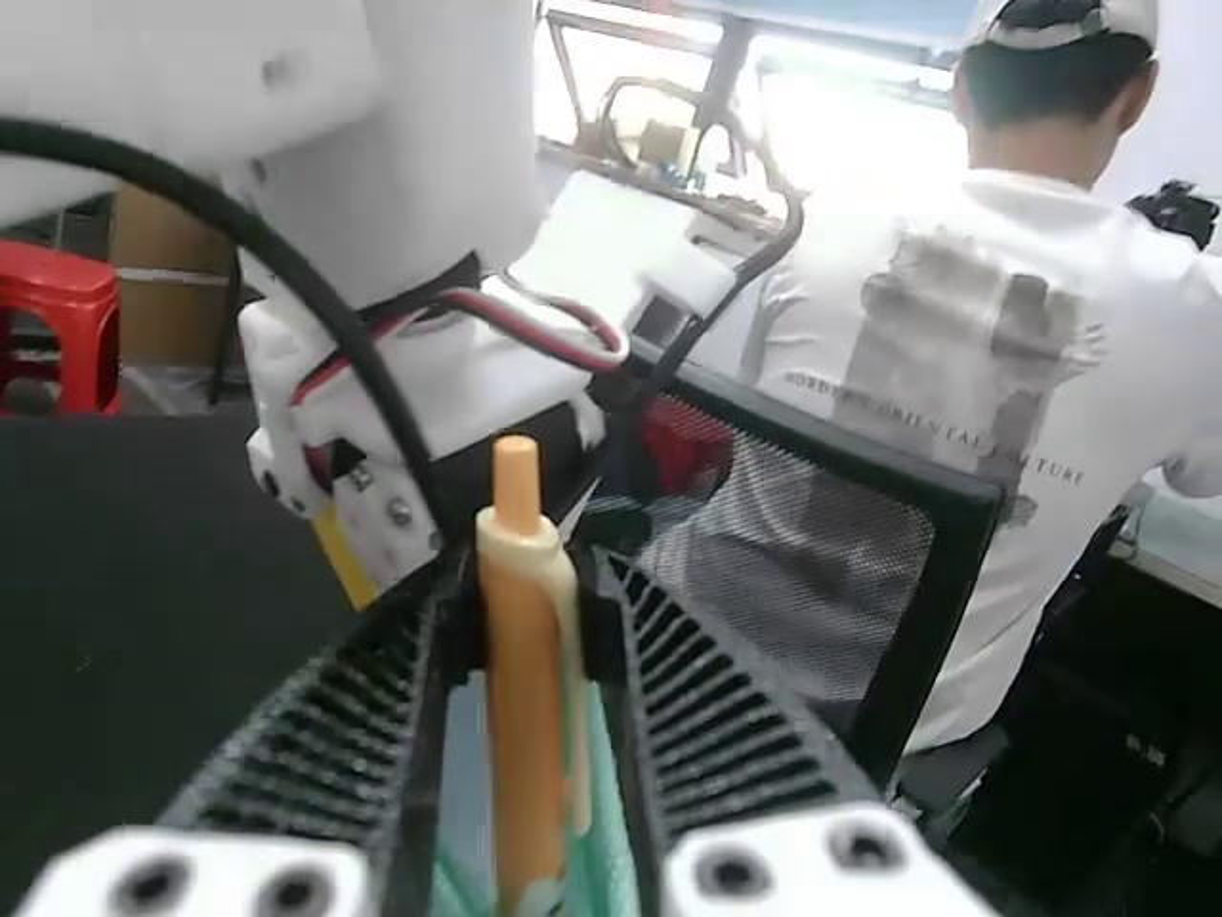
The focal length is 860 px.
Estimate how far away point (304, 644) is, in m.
0.448
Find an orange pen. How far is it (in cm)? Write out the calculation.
Pixel: (522, 690)
Edge pixels: (487, 678), (582, 673)
Apparent size = √((582 - 487)² + (678 - 673)²) = 95 px
Real size ≈ 1.4 cm
Distance from the camera = focal length × real size / apparent size = 860 × 1.4 / 95 = 12.7 cm
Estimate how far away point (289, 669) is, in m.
0.429
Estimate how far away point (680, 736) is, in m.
0.094
